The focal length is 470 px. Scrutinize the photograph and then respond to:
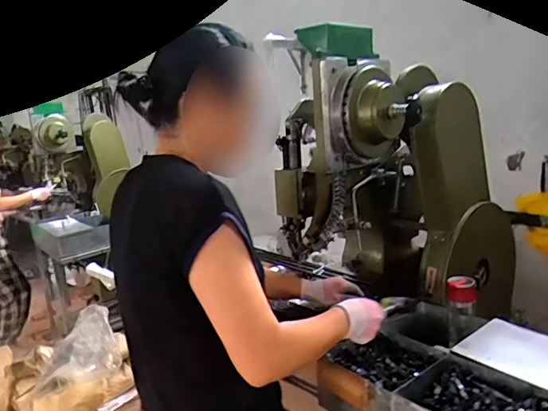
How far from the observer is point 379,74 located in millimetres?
1037

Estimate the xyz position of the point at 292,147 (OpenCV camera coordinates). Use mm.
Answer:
(46, -141, 1138)

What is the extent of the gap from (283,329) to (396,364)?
42.7 cm

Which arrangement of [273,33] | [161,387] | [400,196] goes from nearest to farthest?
1. [161,387]
2. [400,196]
3. [273,33]

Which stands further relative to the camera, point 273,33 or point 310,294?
point 273,33

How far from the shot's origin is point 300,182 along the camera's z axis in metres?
1.114

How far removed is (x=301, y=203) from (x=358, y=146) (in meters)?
0.193

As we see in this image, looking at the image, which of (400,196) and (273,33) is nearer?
(400,196)

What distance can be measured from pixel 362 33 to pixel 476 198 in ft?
1.869

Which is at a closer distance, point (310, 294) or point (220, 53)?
point (220, 53)

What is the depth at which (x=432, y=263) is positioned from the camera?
4.146 feet

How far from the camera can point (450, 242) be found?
4.053 ft

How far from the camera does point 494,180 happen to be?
232.8cm

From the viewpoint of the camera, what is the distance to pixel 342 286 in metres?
1.089

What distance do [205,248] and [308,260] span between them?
2.638ft

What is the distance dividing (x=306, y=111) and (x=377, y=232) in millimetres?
432

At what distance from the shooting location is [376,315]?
89.1 cm

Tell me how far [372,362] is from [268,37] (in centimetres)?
186.0

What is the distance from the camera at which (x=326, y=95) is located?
0.987m

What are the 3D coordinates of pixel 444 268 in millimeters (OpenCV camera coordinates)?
(459, 168, 1255)

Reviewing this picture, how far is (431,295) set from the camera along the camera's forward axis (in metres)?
1.192

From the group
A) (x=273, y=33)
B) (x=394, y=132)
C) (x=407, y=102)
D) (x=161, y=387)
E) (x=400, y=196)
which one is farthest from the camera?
(x=273, y=33)

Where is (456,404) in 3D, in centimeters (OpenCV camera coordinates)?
(33.1, 36.0, 84.5)
